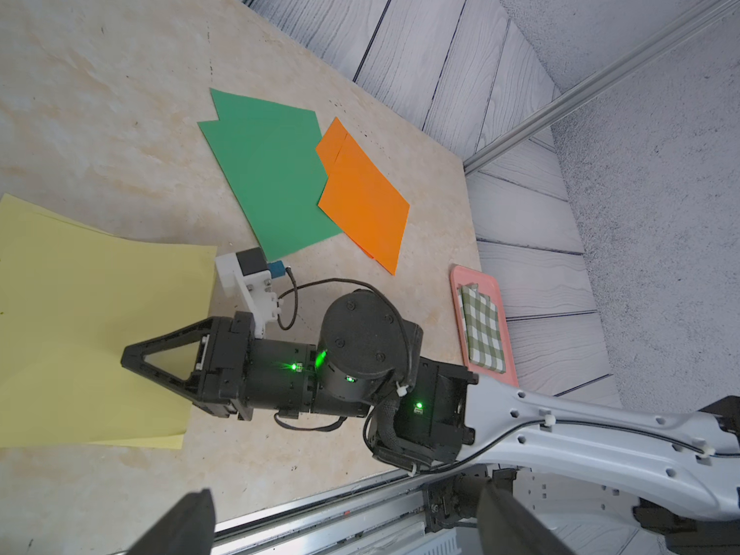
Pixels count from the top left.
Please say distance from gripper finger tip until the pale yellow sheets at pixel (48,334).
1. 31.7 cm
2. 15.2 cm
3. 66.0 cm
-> 1
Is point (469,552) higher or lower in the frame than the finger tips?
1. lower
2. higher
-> 1
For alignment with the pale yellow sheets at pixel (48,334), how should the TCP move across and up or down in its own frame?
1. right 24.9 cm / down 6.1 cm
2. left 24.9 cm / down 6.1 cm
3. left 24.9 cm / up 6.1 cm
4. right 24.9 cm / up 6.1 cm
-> 2
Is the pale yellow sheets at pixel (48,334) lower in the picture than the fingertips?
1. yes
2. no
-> 2
